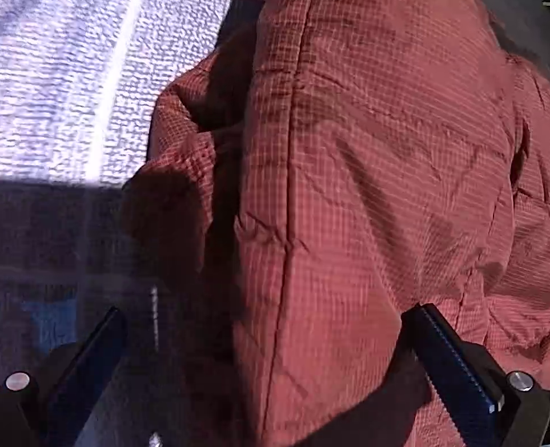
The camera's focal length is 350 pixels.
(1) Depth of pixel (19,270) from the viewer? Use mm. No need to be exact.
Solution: 108 mm
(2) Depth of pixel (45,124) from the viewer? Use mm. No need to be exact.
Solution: 111 mm
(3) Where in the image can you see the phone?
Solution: not in frame
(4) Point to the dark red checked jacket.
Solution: (382,178)
